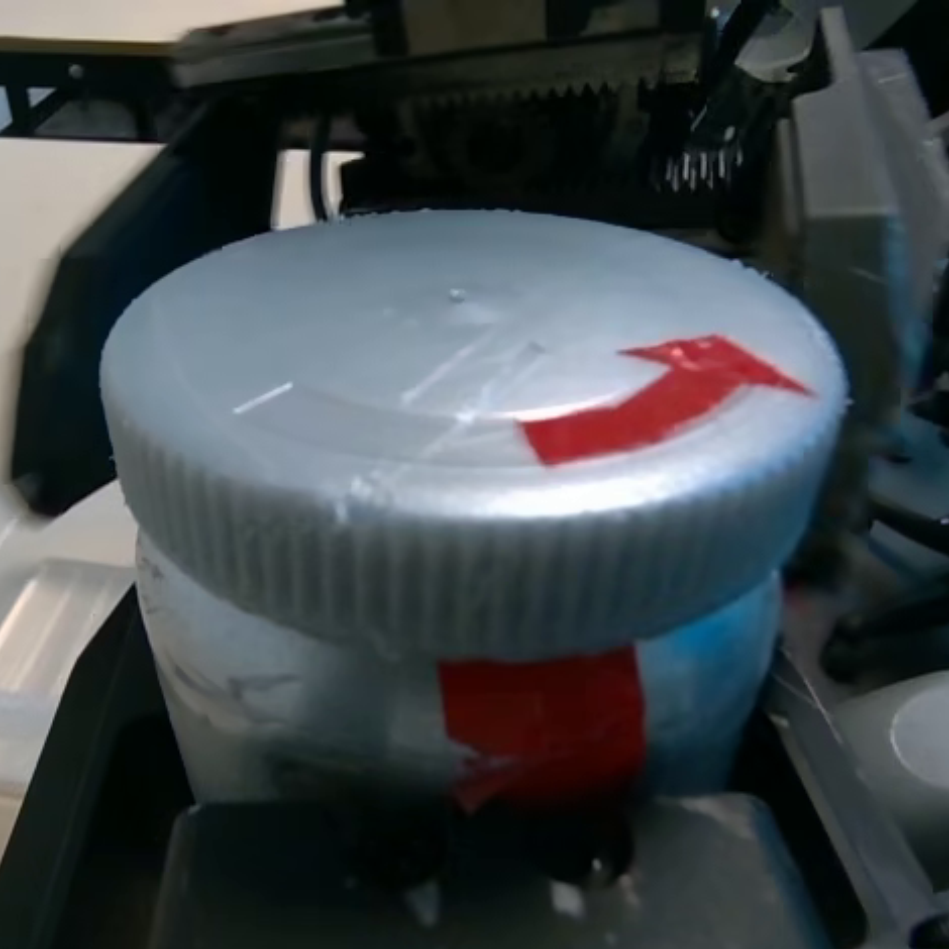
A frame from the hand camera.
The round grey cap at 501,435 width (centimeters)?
Roughly 5.5 centimeters.
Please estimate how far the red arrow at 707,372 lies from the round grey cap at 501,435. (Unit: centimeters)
Roughly 1.9 centimeters.
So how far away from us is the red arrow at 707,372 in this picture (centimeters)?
Roughly 6.2 centimeters.
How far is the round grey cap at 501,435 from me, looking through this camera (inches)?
Roughly 2.2 inches.
